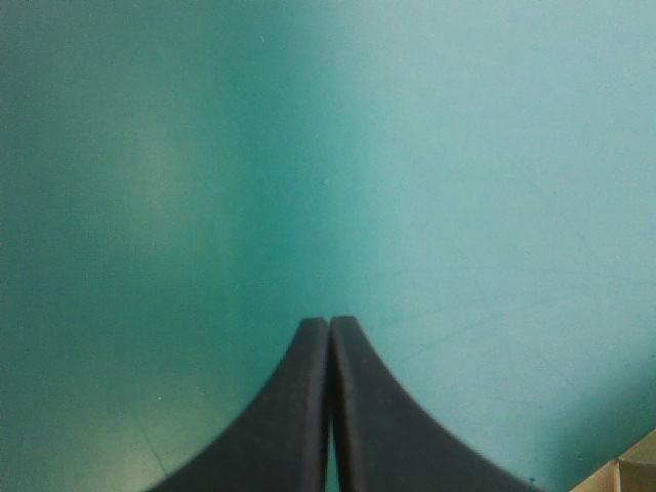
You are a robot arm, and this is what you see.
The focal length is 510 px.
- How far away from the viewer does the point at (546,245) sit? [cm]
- Depth: 31.5 cm.
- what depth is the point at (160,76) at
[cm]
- Close to 36.9 cm.
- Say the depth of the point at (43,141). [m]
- The camera is 0.357 m from the point at (43,141).
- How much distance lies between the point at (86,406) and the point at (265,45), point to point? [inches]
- Straight line: 10.5 in.
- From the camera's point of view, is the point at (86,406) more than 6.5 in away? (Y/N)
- Y.
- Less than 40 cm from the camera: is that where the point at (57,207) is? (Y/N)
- Y.
